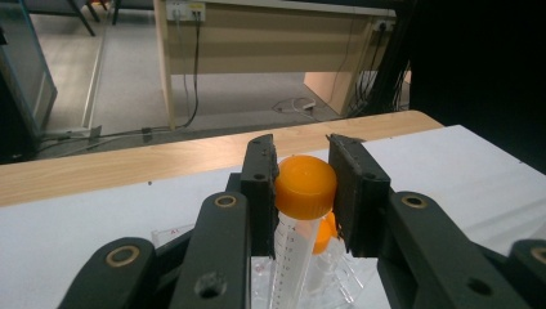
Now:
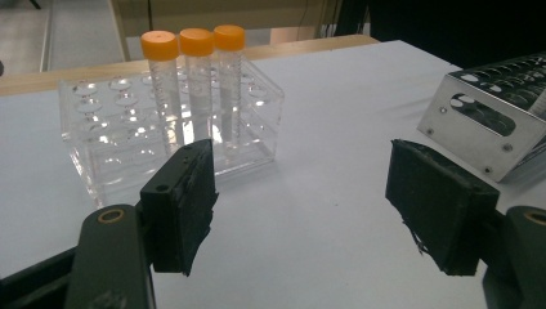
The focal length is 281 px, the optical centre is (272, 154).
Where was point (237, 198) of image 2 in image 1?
out of view
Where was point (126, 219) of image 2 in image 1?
on the gripper
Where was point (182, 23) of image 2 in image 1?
[226, 66]
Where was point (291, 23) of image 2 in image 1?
[329, 69]
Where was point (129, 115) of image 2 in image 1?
hidden
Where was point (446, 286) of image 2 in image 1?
out of view
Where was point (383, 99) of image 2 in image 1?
[456, 214]
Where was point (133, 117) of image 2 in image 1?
hidden
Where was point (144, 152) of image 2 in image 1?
out of view
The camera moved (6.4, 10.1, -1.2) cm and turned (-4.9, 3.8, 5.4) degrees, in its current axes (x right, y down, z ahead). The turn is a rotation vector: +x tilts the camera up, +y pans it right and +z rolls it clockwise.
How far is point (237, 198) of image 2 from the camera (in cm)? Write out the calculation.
In image 1: out of view, so can't triangulate
Depth by eye ≈ 23.4 cm
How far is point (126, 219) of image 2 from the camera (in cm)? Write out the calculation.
In image 1: it moves with the camera, so can't triangulate
Depth by eye ≈ 6.5 cm
